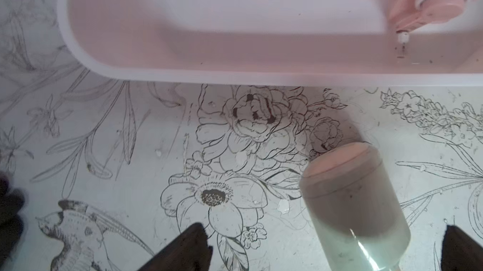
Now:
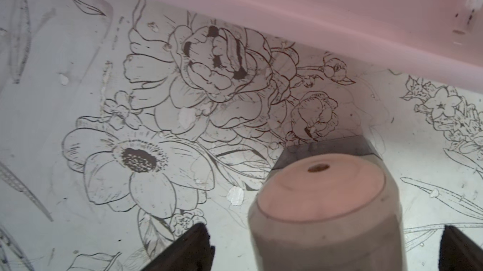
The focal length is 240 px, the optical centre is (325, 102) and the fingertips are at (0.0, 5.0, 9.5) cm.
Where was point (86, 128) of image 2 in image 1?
[175, 183]
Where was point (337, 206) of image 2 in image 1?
[343, 158]
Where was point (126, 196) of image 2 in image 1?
[207, 226]
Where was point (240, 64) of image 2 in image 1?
[270, 113]
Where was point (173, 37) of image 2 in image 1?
[225, 107]
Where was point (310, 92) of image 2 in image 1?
[319, 119]
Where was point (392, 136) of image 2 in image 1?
[381, 134]
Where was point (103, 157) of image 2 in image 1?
[188, 201]
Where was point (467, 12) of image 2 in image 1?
[400, 45]
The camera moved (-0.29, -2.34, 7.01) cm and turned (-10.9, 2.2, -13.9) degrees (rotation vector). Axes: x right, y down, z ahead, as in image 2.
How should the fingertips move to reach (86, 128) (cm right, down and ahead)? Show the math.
Match in image 1: (175, 183)
Lens distortion: small
With the camera's turn undone = (175, 183) rotated by (10.9, -2.2, 13.9) degrees = (157, 98)
Shift in x = 157 - 86 = 71 px
Pixels from centre = 157 - 325 = -168 px
Depth = (focal length * move right - pixels from centre * move ahead) / shift = (240 * (-0.29) - (-168) * 7.01) / 71 = (-69.6 - (-1177.68)) / 71 = 1108.08 / 71 = 15.6 cm
Right of the camera = (x - centre x) * depth / focal length = (86 - 325) * 15.6 / 240 = -15.5 cm
Down from the camera = (y - centre y) * depth / focal length = (128 - 102) * 15.6 / 240 = 1.7 cm
From the fingertips = (right, down, depth) - fingertips = (-15.5, 1.7, 15.6) - (0.0, 5.0, 9.5) = (-15.5, -3.3, 6.1) cm
If I closed now, would that point be between the fingertips? no
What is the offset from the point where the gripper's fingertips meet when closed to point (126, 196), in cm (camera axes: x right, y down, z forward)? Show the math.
Match in image 1: (207, 226)
Lens distortion: small
With the camera's turn undone = (207, 226) rotated by (10.9, -2.2, 13.9) degrees = (183, 144)
Shift in x = 183 - 126 = 57 px
Pixels from centre = 183 - 325 = -142 px
Depth = (focal length * move right - pixels from centre * move ahead) / shift = (240 * (-0.29) - (-142) * 7.01) / 57 = (-69.6 - (-995.42)) / 57 = 925.82 / 57 = 16.2 cm
Right of the camera ~ -13.4 cm
Down from the camera ~ 6.0 cm
From the fingertips = (right, down, depth) - fingertips = (-13.4, 6.0, 16.2) - (0.0, 5.0, 9.5) = (-13.4, 1.0, 6.7) cm
If I closed now, would that point be between the fingertips? no
